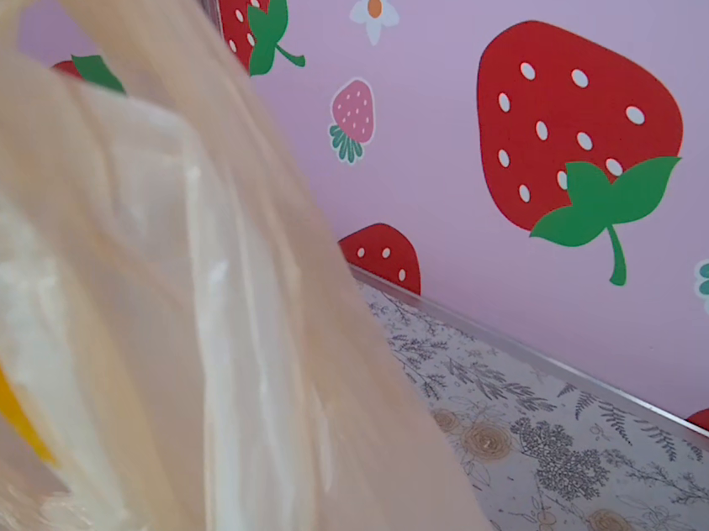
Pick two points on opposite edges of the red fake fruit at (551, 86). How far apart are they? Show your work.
Real size ≈ 12.3 cm
Opposite edges: (520, 23), (589, 161)
Apparent size = √((589 - 520)² + (161 - 23)²) = 154 px
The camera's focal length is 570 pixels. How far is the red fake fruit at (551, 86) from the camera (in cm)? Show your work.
Depth = focal length × real size / apparent size = 570 × 12.3 / 154 = 45.5 cm
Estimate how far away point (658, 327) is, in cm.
48.6
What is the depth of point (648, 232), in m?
0.46
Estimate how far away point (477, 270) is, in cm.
61.1
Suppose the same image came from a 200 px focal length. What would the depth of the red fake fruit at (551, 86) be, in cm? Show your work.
Depth = focal length × real size / apparent size = 200 × 12.3 / 154 = 16.0 cm
